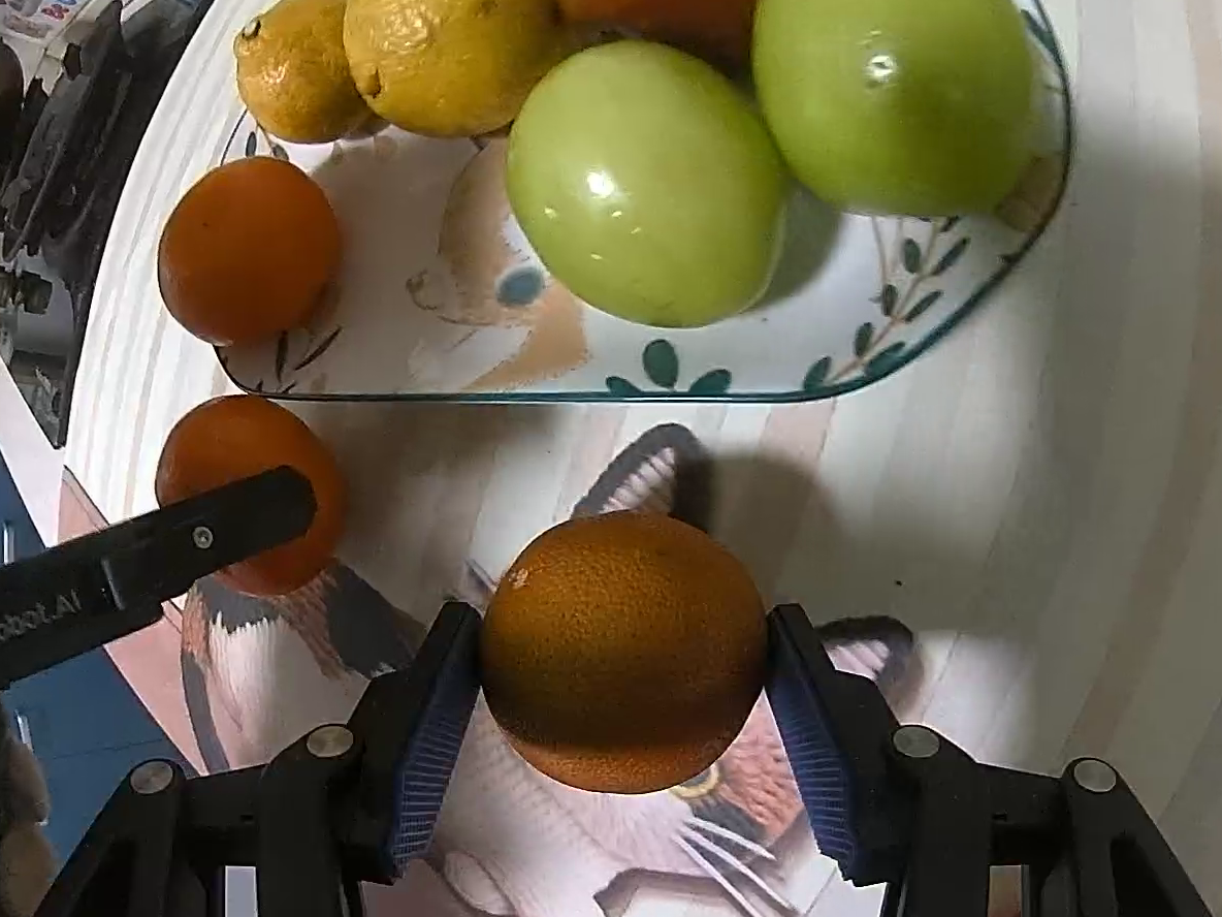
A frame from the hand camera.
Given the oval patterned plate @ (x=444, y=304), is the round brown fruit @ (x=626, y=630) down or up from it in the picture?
down
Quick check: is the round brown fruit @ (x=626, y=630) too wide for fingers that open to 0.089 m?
No
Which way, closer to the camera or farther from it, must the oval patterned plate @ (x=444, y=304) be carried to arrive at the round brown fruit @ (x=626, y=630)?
closer
